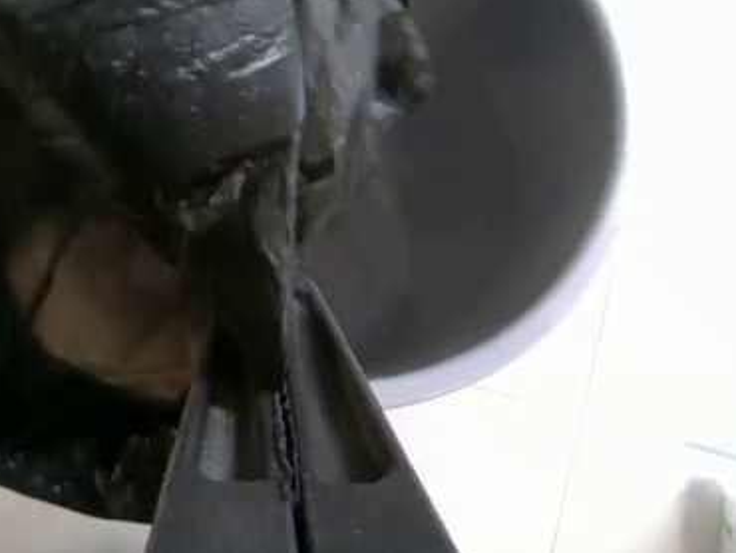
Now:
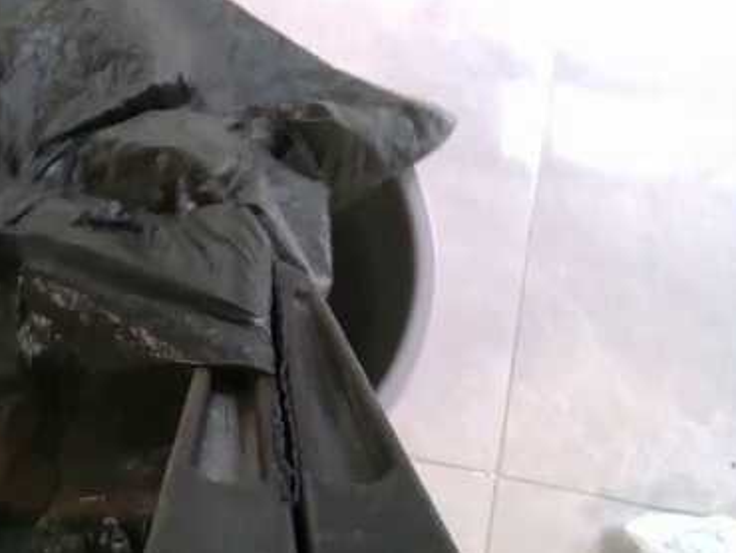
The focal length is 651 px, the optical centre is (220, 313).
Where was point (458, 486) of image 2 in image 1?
[537, 423]
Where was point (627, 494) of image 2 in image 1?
[717, 444]
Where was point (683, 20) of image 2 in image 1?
out of view
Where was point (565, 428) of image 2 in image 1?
[657, 370]
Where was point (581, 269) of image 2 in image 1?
[687, 202]
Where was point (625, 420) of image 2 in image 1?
[721, 366]
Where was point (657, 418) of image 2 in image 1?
out of view
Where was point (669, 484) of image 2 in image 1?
out of view
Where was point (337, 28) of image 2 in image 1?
out of view
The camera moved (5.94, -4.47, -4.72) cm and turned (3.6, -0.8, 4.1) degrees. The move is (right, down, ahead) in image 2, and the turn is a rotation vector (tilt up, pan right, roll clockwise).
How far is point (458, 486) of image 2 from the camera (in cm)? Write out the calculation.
Match in image 1: (537, 423)
Lens distortion: small
With the camera's turn undone = (537, 423) rotated by (-3.6, 0.8, -4.1) degrees = (561, 443)
Shift in x = 561 - 458 = 103 px
Pixels from centre = 561 - 220 = 341 px
Depth = (focal length * move right - pixels from centre * move ahead) / shift = (651 * 5.94 - 341 * (-4.72)) / 103 = (3866.94 - (-1609.52)) / 103 = 5476.46 / 103 = 53.2 cm
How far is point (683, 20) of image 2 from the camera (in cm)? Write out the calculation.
Match in image 1: out of view, so can't triangulate
Depth by eye: about 60.1 cm
